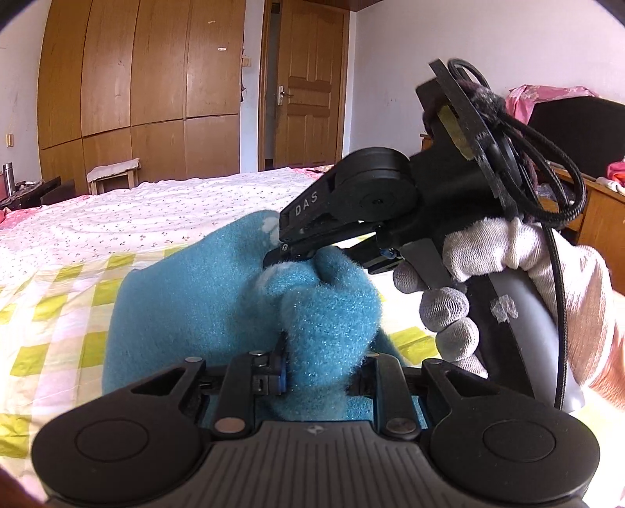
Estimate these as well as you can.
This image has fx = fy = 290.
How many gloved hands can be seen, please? One
Report the depth value at point column 121, row 249. Use cm. Leave out the unit. 47.9
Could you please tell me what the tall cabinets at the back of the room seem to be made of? Wood
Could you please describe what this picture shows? In a bedroom, a black gripper and a gloved hand holding a black handheld device are both at a fuzzy blue cloth above a bed with patterned sheets.
is the door at column 308, row 82 closer than 98 cm to the camera
Write 1 for yes and 0 for no. 0
